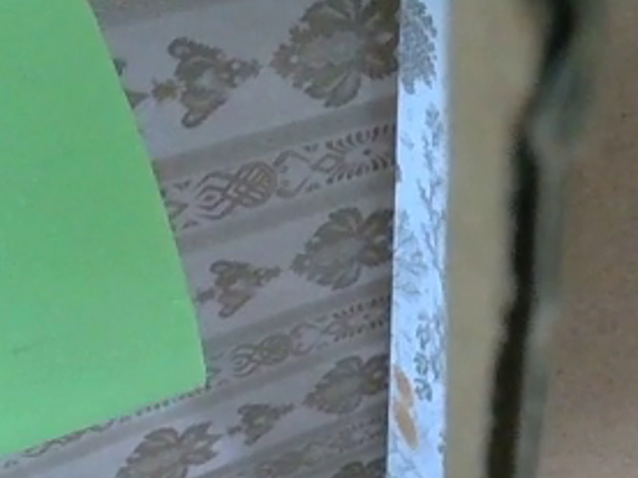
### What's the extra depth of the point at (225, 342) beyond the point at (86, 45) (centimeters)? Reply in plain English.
Along the optical axis, the point at (225, 342) is offset behind the point at (86, 45) by 45.3 centimetres.

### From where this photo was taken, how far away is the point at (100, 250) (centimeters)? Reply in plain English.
Seen from the camera, the point at (100, 250) lies at a depth of 11.6 centimetres.

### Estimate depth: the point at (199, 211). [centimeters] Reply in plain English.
The distance between the camera and the point at (199, 211) comes out to 48.9 centimetres.

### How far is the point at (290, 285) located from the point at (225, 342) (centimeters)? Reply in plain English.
Taking depth into account, the point at (290, 285) and the point at (225, 342) are 5.5 centimetres apart.

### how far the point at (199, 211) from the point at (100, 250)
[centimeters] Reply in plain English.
The point at (199, 211) and the point at (100, 250) are 37.5 centimetres apart.

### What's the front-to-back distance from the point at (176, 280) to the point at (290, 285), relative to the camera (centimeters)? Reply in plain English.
The offset in depth of the point at (290, 285) relative to the point at (176, 280) is 43.7 centimetres.

